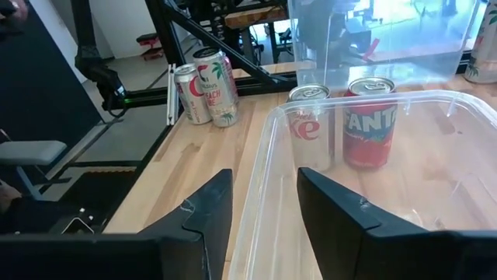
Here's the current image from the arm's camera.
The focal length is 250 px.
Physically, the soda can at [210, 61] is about 160 mm in length.
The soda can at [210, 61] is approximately 56 mm in width.
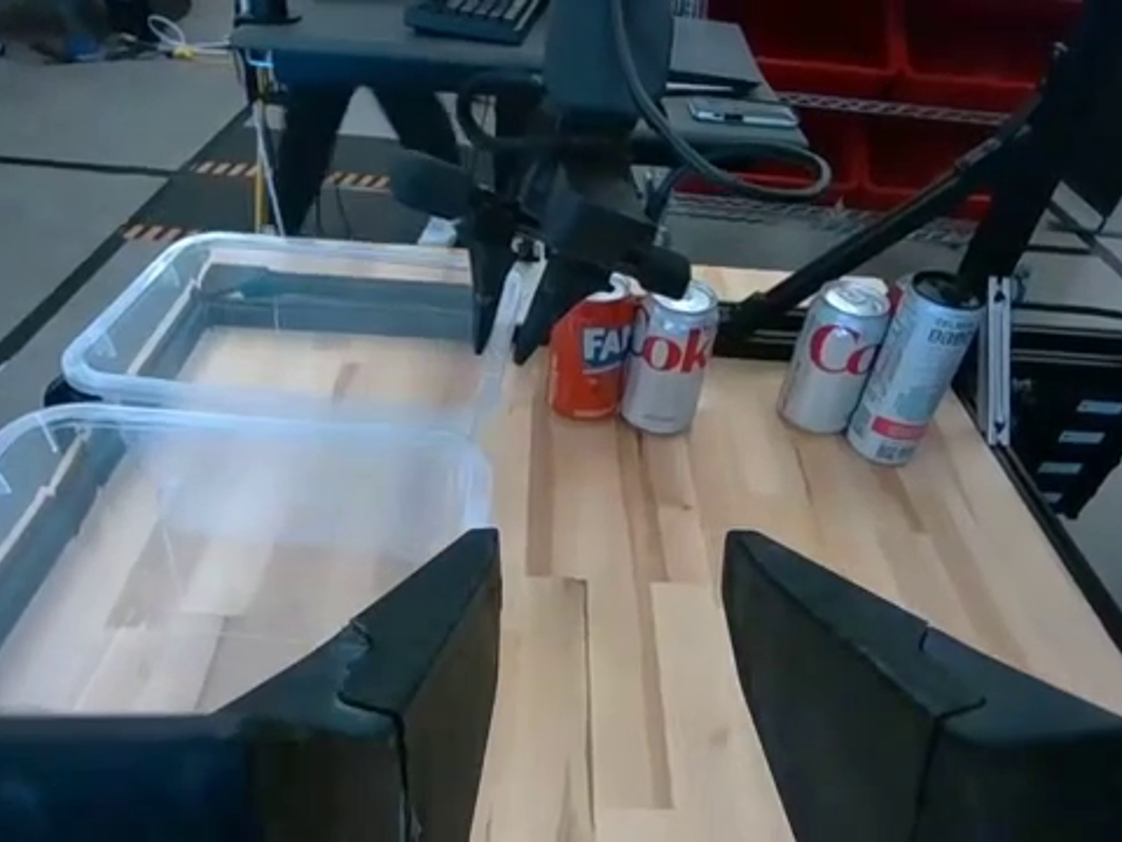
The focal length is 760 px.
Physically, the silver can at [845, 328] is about 132 mm in length.
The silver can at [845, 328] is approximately 61 mm in width.
